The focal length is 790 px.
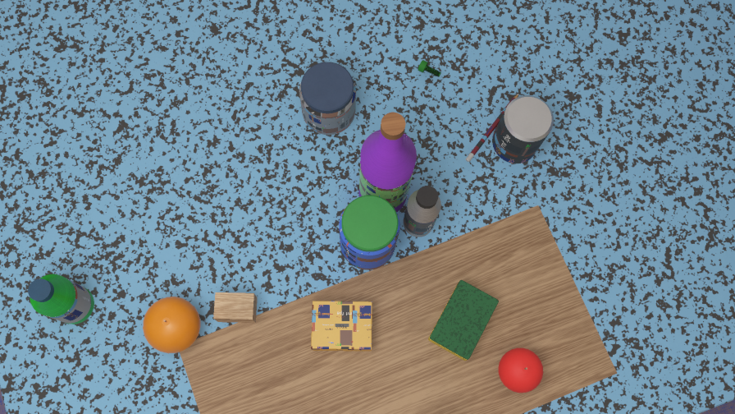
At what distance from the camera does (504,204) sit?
1.249m

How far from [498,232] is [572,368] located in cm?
23.2

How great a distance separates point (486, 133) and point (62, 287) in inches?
26.70

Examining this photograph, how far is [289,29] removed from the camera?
4.335 feet

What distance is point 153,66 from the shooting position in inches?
51.09

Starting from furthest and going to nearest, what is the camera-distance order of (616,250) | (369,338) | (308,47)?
(308,47)
(616,250)
(369,338)

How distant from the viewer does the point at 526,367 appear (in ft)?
3.688

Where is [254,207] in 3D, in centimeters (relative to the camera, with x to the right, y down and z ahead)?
(-17.7, 0.1, 123.9)

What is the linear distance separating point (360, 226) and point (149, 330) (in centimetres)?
33.4

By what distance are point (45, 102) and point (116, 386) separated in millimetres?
473

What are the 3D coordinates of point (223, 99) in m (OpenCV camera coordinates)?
(-0.234, -0.174, 1.285)

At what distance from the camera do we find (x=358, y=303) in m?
1.171

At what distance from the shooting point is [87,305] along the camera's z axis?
45.78 inches

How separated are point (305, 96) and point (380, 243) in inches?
10.19

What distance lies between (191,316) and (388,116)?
42.1 cm

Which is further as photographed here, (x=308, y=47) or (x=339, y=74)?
(x=308, y=47)

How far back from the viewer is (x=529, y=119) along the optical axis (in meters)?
1.170

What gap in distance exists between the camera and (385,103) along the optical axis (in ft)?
4.231

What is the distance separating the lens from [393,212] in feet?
3.613

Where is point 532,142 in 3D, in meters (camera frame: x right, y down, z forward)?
(0.244, -0.095, 1.168)

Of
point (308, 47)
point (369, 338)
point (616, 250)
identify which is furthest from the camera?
point (308, 47)
